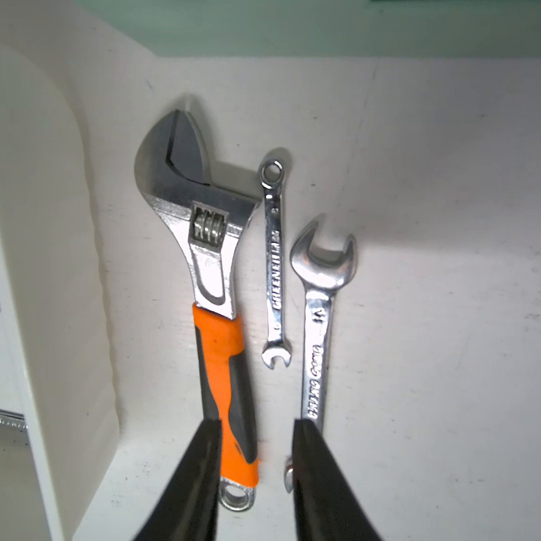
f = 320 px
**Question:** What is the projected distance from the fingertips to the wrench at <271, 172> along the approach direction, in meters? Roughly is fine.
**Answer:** The wrench at <271, 172>: 0.08 m.

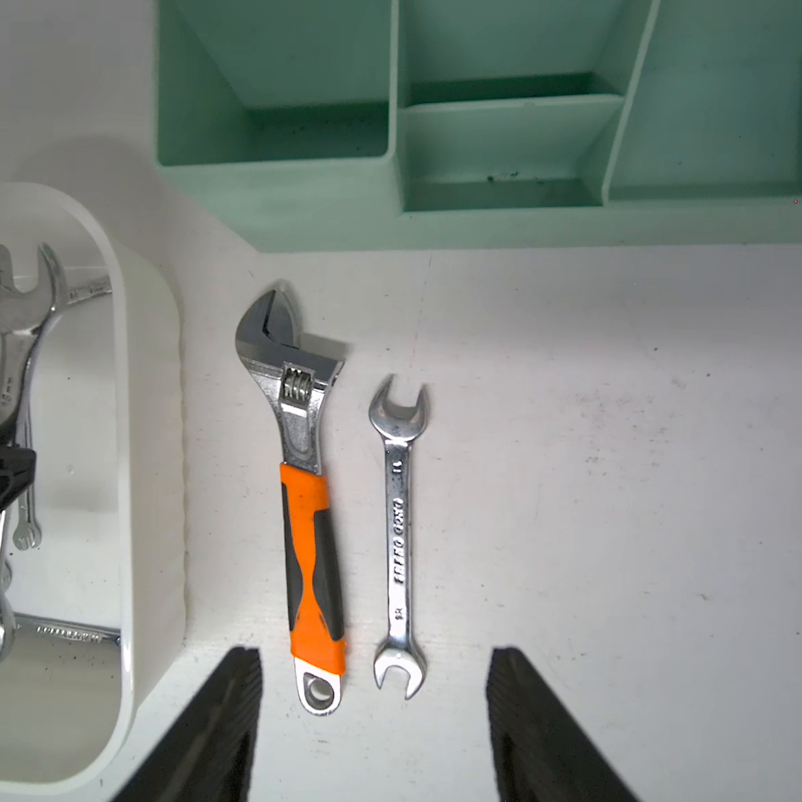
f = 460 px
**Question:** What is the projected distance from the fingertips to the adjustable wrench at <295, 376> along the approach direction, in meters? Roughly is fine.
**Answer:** The adjustable wrench at <295, 376>: 0.15 m.

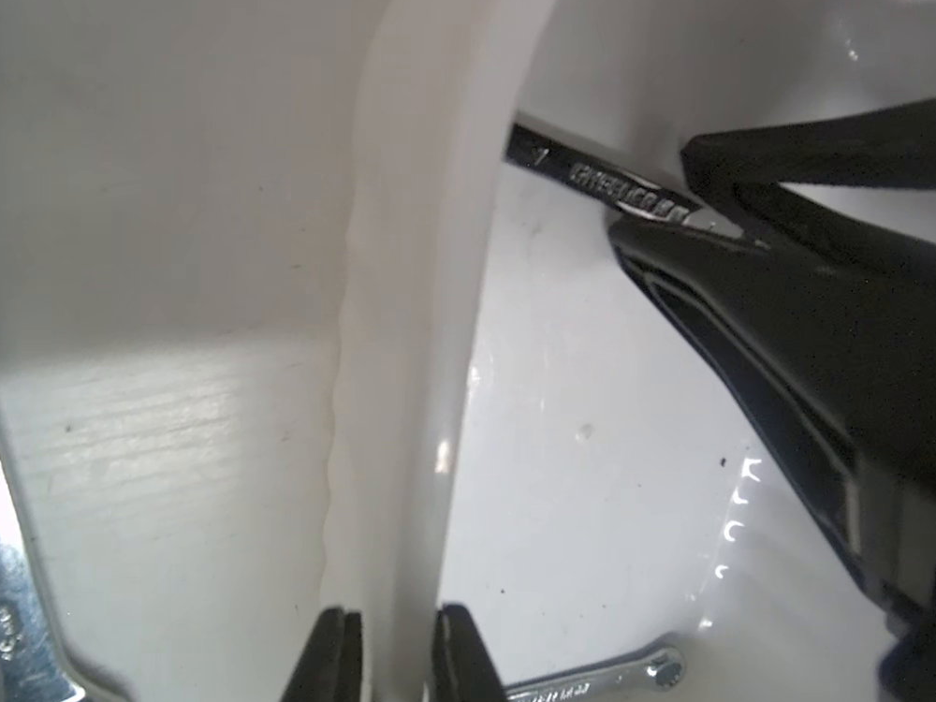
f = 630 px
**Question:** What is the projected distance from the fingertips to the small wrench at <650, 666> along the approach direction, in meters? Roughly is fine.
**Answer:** The small wrench at <650, 666>: 0.07 m.

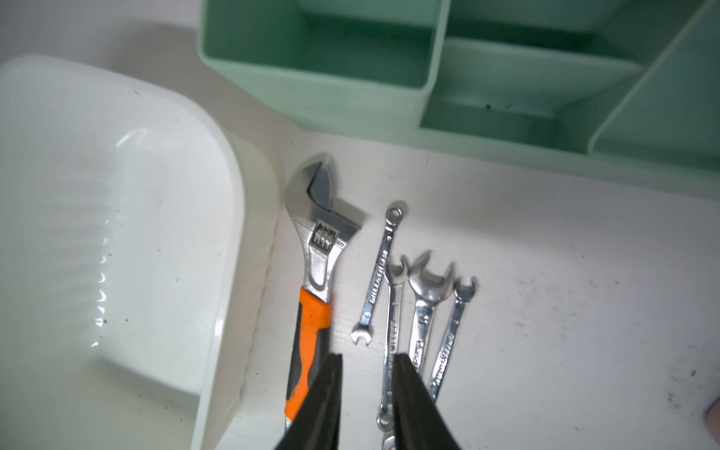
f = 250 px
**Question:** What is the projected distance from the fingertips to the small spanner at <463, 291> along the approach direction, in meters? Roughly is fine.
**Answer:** The small spanner at <463, 291>: 0.07 m.

